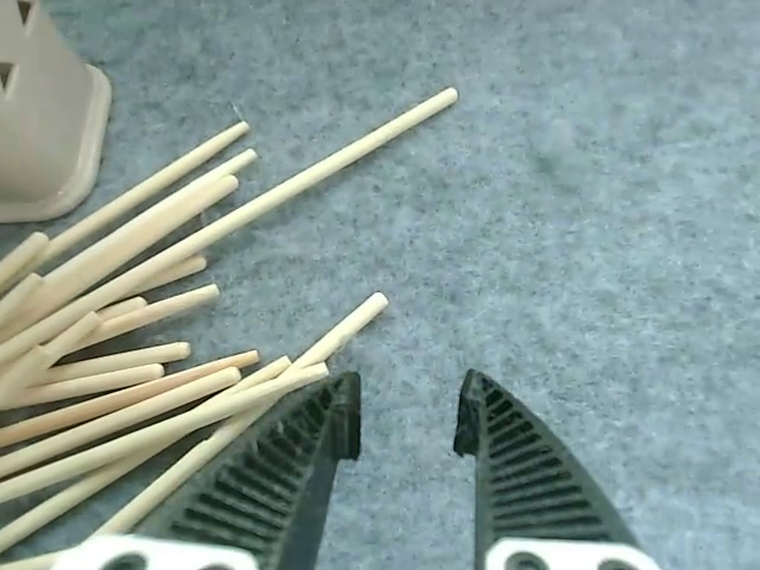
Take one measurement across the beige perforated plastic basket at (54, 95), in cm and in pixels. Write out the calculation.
Actual span: about 6.5 cm
Opposite edges: (55, 26), (55, 216)
Span in pixels = 216 - 26 = 190 px
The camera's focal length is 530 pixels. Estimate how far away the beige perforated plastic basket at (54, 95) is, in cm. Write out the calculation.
Depth = focal length * actual span / span in pixels = 530 * 6.5 / 190 = 18.1 cm
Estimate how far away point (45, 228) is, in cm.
19.0
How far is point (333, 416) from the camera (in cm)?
11.2
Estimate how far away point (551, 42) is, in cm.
21.6
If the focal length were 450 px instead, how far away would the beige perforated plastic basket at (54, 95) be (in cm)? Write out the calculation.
Depth = focal length * actual span / span in pixels = 450 * 6.5 / 190 = 15.4 cm
